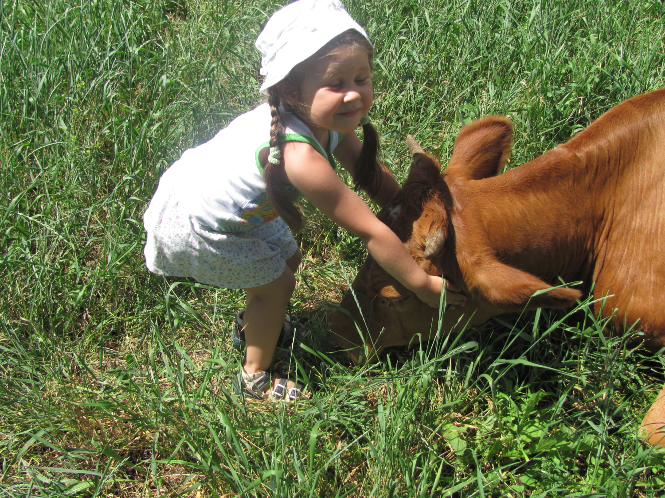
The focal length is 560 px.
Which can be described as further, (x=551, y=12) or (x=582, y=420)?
(x=551, y=12)

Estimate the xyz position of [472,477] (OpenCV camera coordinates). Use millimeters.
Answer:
(640, 1046, 2564)

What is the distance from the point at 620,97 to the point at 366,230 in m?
2.80

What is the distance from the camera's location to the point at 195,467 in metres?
2.61

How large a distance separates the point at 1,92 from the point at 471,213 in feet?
11.7

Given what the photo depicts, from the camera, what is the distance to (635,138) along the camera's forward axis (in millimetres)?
2875

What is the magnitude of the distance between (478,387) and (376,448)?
648 millimetres

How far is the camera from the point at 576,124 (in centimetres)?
412

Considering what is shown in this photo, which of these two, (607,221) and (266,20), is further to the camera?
(266,20)

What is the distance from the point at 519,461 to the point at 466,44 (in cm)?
327

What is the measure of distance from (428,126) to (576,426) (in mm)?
2530

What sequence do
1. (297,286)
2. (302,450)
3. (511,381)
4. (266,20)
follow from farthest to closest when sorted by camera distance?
1. (266,20)
2. (297,286)
3. (511,381)
4. (302,450)

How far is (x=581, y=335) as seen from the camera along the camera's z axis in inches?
117

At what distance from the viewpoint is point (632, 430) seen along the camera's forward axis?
279 centimetres

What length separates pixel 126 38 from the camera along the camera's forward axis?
446cm

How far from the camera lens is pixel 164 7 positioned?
17.2ft

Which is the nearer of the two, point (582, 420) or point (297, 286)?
point (582, 420)

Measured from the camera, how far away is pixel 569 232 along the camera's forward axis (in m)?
2.82

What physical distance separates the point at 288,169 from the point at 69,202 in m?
2.19

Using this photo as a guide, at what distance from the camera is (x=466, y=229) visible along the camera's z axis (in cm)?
262

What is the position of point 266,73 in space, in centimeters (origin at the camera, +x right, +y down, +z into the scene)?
(-29, -76, 242)

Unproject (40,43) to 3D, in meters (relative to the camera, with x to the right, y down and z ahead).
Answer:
(-2.27, -1.60, 4.38)

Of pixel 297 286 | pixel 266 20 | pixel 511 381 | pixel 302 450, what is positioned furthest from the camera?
pixel 266 20
